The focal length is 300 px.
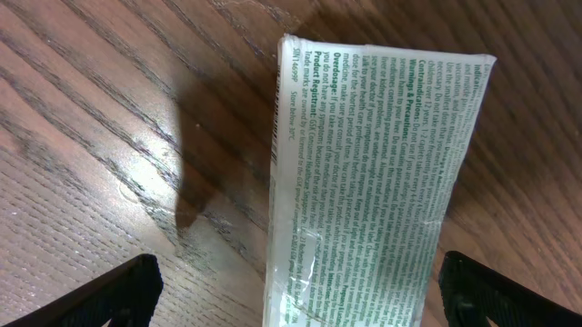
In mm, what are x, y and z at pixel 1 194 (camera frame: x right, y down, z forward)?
(-105, 11, 106)

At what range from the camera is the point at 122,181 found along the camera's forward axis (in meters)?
0.105

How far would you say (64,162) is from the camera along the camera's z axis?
0.337 ft

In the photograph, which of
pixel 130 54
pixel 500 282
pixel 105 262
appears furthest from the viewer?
pixel 105 262

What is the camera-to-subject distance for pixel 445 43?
0.091 m

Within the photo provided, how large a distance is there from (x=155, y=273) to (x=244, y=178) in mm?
42

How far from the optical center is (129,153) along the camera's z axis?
101 millimetres

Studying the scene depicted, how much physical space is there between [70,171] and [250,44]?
0.256 feet

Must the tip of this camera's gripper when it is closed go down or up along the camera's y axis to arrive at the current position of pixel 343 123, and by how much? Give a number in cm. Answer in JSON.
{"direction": "up", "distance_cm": 4.6}

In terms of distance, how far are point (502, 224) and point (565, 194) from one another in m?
0.026

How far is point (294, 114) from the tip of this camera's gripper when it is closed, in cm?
4.9

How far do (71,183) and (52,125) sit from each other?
0.070 feet

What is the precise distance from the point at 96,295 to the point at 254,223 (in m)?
0.056

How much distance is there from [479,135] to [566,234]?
0.068 metres

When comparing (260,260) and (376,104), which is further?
(260,260)

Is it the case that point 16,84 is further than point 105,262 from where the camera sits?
No

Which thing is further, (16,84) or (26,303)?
(26,303)

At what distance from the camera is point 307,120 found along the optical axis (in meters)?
0.091

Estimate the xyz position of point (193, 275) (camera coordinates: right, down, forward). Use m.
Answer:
(-0.042, 0.047, 0.123)

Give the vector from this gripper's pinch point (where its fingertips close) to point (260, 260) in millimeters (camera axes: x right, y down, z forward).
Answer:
(-12, 6, 26)

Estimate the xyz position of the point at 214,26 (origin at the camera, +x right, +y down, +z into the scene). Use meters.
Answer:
(-0.024, -0.041, 0.089)

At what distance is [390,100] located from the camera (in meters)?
0.090

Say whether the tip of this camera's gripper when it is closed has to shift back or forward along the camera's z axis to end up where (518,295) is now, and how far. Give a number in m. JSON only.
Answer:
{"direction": "back", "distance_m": 0.031}

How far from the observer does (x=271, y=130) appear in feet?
0.327

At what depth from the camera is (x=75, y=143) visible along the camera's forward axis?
0.101 metres

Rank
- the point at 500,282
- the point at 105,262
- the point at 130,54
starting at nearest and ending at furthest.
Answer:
the point at 500,282
the point at 130,54
the point at 105,262

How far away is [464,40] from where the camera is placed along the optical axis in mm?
91
